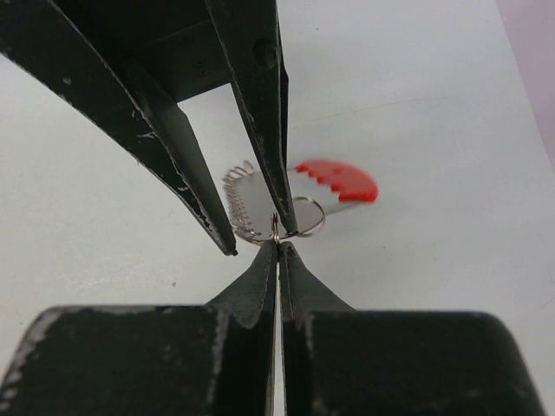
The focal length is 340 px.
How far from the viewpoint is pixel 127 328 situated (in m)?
0.033

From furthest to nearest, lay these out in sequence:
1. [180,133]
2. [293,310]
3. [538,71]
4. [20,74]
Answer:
[538,71], [20,74], [180,133], [293,310]

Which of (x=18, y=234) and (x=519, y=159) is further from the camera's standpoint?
(x=519, y=159)

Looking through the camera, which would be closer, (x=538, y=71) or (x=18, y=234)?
(x=18, y=234)

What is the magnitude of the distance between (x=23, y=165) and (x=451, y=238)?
0.449 metres

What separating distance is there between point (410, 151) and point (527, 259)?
0.600 feet

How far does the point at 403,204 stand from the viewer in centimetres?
37.5

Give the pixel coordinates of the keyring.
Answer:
(324, 214)

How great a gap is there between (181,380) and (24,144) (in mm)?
394

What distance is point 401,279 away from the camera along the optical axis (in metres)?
0.360

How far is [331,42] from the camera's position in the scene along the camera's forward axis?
396 millimetres

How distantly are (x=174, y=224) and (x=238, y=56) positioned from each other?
25.9 cm

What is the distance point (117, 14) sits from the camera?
0.099 m

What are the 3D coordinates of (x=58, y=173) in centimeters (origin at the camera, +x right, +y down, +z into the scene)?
(-21.9, -3.6, 33.0)

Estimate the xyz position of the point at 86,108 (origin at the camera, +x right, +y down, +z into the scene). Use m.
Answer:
(-0.060, -0.031, 0.103)

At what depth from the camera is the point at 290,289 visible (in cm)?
9.0

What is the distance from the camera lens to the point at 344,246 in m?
0.358

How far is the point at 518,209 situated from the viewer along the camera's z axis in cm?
39.3
